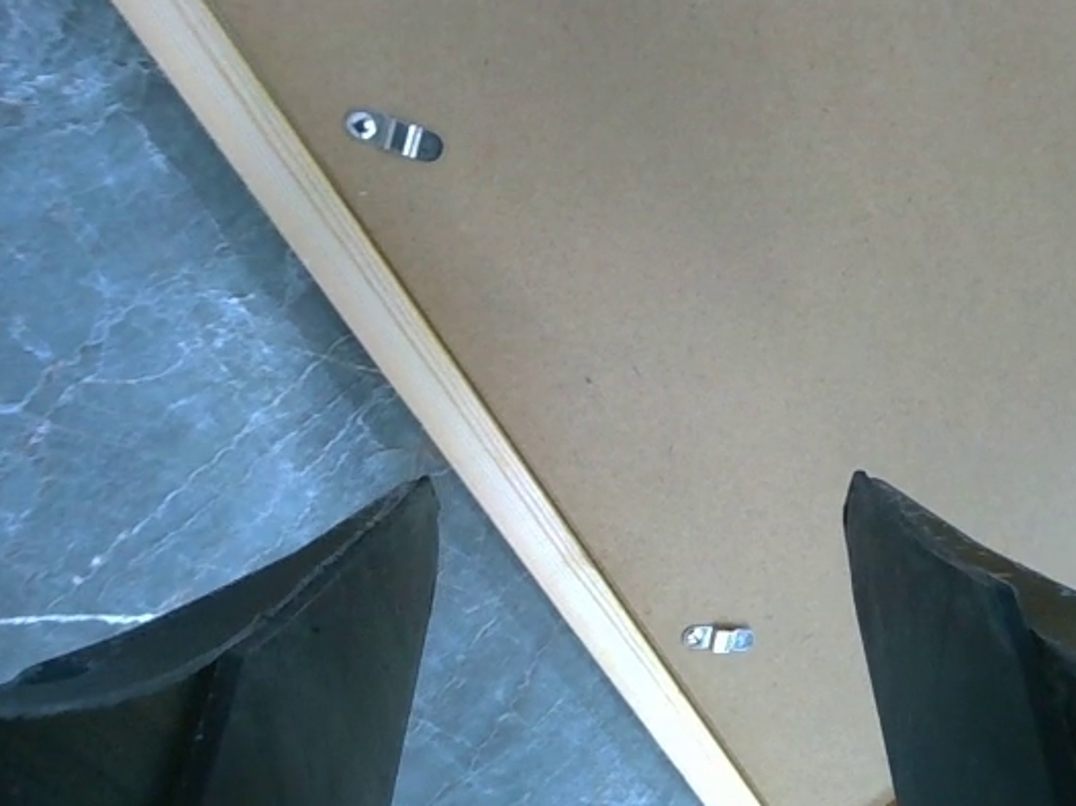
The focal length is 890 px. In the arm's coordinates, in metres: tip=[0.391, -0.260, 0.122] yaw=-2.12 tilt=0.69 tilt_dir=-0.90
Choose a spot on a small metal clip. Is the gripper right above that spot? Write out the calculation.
Small metal clip: at (390, 133)
Going straight down, the gripper lands at: (543, 374)
Error right in the picture ≈ -0.036 m
Error up in the picture ≈ 0.063 m
Picture right, in the arm's axes = (cos(yaw), sin(yaw)) = (cos(-2.12), sin(-2.12)) = (-0.522, -0.853)
Picture up, in the arm's axes = (-sin(yaw), cos(yaw)) = (0.853, -0.522)
Move = error right * picture right + error up * picture up = -0.036 * (-0.522, -0.853) + 0.063 * (0.853, -0.522) = (0.073, -0.002) m
New position = tip + move = (0.391, -0.260) + (0.073, -0.002) = (0.464, -0.262) m
Distance to move = sqrt(0.073^2 + (-0.002)^2) = 0.073 m
Lined up (within 0.02 m)? 0.073 >= 0.02, so no
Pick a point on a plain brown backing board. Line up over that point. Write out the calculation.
Plain brown backing board: at (866, 205)
Going straight down, the gripper lands at: (543, 374)
Error right in the picture ≈ 0.095 m
Error up in the picture ≈ 0.045 m
Picture right, in the arm's axes = (cos(yaw), sin(yaw)) = (cos(-2.12), sin(-2.12)) = (-0.522, -0.853)
Picture up, in the arm's axes = (-sin(yaw), cos(yaw)) = (0.853, -0.522)
Move = error right * picture right + error up * picture up = 0.095 * (-0.522, -0.853) + 0.045 * (0.853, -0.522) = (-0.011, -0.105) m
New position = tip + move = (0.391, -0.260) + (-0.011, -0.105) = (0.380, -0.365) m
Distance to move = sqrt((-0.011)^2 + (-0.105)^2) = 0.106 m
Lined up already (within 0.02 m)? 0.106 >= 0.02, so no
